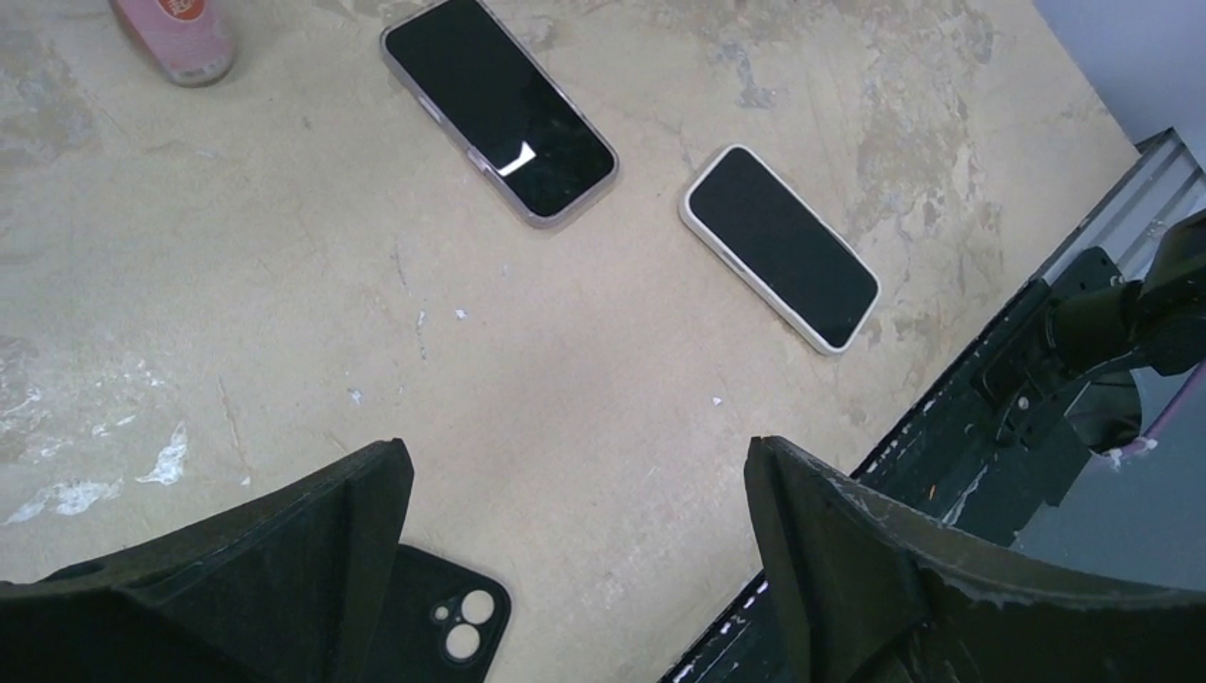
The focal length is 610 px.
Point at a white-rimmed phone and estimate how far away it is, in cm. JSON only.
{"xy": [780, 245], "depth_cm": 41.0}
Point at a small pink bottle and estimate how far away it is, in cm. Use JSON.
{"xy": [178, 29], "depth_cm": 28.6}
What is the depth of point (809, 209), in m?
0.424
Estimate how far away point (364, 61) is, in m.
0.357
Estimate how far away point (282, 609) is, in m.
0.089
